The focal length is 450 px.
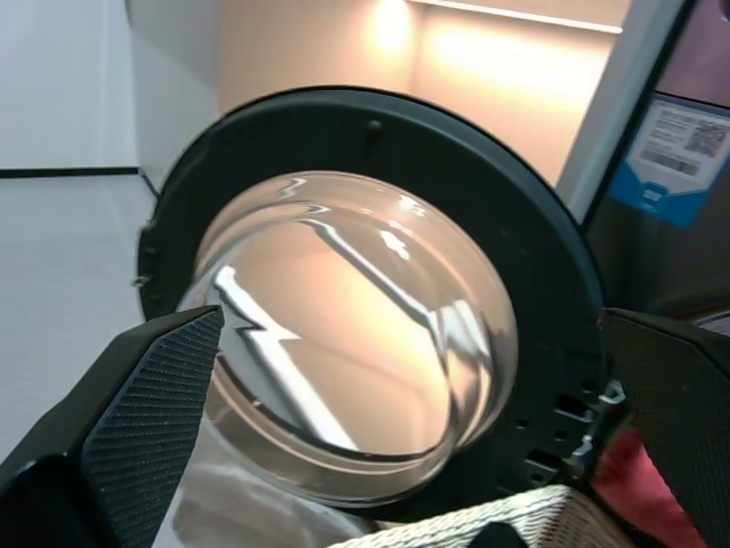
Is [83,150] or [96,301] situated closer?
[96,301]

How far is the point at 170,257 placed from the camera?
0.392 m

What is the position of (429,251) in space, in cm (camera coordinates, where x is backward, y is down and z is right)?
(-30.0, -1.6, 4.5)

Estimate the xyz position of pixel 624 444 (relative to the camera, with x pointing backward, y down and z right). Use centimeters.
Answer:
(-35.8, 13.6, 21.1)

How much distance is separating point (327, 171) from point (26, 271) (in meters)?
1.036

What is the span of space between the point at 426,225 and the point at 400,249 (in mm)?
23

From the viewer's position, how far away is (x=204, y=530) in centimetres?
62.5

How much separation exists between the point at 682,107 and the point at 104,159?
1.658 meters

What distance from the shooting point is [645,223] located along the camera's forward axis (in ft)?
1.033

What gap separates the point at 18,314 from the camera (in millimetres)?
906

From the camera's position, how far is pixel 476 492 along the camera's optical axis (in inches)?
15.44

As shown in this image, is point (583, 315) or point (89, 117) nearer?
point (583, 315)

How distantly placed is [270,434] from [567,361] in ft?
0.868

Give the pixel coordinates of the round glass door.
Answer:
(353, 332)

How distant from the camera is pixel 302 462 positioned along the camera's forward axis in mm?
407

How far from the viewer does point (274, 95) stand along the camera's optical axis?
0.324 metres

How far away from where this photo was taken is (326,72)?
0.952 metres

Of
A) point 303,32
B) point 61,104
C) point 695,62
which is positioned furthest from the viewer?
point 61,104
